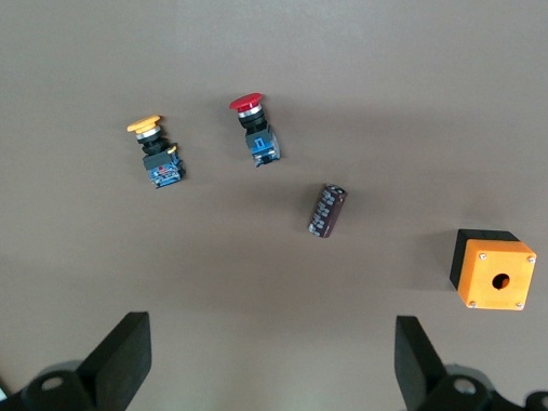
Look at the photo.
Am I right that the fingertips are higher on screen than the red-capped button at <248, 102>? no
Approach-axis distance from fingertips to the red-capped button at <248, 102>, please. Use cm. 31.0
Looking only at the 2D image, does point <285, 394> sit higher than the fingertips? no
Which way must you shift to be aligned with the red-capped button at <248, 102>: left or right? left
